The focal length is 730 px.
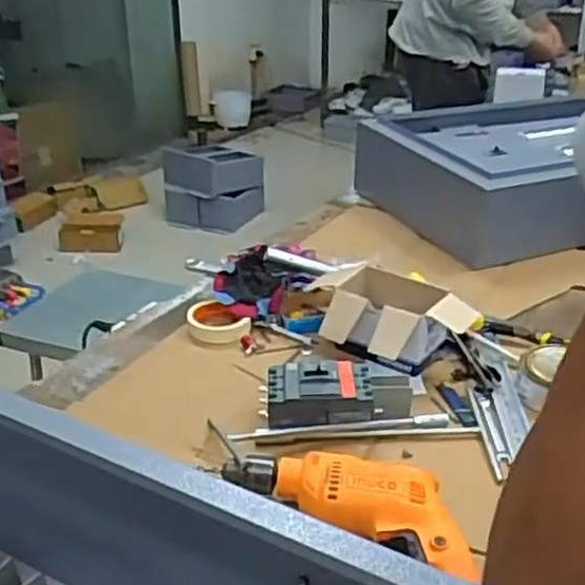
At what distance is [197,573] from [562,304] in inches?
33.87

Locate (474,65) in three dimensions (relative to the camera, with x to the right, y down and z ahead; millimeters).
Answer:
(592, -716, 2469)

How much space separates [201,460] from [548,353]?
1.569 ft

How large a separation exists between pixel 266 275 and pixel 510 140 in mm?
703

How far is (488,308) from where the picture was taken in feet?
3.97

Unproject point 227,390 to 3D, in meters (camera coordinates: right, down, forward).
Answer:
(-0.086, 0.134, 0.978)

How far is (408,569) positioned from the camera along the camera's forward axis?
407mm

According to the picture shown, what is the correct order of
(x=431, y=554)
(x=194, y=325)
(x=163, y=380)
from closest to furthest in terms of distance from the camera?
(x=431, y=554), (x=163, y=380), (x=194, y=325)

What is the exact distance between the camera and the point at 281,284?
1.13 metres

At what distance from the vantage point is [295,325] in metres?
1.11

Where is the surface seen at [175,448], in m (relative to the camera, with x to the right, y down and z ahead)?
(-0.143, 0.193, 0.892)

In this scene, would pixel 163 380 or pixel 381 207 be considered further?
pixel 381 207

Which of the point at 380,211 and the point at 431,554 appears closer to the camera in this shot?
the point at 431,554

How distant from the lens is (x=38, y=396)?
98.9 cm

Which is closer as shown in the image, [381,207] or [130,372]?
[130,372]

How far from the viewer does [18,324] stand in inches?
66.63

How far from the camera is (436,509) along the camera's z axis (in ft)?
2.33

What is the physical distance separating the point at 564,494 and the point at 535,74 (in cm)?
218.1

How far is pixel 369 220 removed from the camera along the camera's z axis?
151.7 cm

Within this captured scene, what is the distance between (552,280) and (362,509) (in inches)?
28.28

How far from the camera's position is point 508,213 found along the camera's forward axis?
138.2 centimetres

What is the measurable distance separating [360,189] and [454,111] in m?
0.30

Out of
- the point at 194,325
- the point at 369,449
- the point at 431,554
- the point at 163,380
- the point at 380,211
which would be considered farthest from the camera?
the point at 380,211
